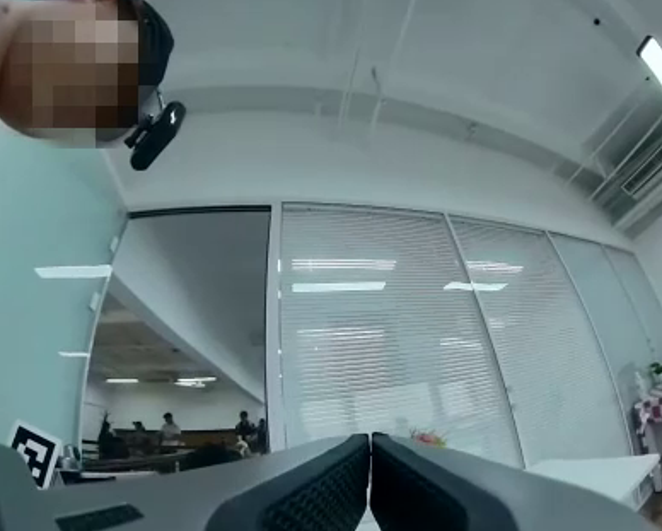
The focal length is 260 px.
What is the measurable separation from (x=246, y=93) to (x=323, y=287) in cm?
182.5

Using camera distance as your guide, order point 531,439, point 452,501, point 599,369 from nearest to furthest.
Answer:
point 452,501 < point 531,439 < point 599,369

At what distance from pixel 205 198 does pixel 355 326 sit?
113.8cm

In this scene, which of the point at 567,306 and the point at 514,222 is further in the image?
the point at 514,222

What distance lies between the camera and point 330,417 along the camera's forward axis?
0.92 m

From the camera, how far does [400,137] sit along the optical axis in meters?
2.21

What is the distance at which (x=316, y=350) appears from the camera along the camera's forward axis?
1.08 metres

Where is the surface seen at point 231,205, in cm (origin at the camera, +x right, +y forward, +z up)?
(-57.5, 148.1, 35.0)

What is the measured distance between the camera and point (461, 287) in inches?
53.64

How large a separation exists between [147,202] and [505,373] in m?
2.23

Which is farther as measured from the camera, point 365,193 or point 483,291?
point 365,193

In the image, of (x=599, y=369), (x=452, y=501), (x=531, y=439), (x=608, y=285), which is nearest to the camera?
(x=452, y=501)

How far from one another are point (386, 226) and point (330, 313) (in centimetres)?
69.3

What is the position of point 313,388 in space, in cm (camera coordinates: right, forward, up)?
(-8.4, 98.1, -49.8)

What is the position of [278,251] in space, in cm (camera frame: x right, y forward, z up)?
(-26.7, 133.8, 7.2)

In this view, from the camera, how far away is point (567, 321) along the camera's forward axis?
1312 mm

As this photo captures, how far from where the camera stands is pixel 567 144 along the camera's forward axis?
6.991ft

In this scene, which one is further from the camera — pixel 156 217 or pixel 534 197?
pixel 534 197

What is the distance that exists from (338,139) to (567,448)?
8.640 ft

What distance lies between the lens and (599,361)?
3.790ft

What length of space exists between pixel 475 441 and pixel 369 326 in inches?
29.13

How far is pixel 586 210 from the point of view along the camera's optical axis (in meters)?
2.29

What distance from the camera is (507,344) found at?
3.819 ft
